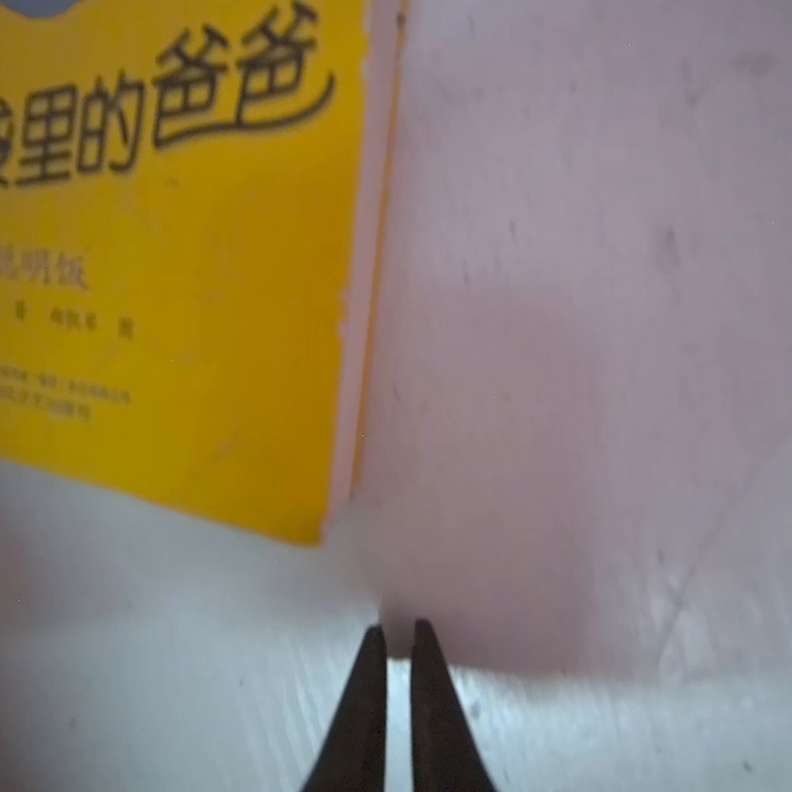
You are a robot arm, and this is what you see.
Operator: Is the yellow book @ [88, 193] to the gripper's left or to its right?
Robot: left
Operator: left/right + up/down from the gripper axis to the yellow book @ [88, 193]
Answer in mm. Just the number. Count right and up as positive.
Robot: -60, 82
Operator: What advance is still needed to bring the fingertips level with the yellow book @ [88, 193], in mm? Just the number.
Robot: 27
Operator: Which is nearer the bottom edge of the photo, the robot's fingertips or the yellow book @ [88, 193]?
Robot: the robot's fingertips
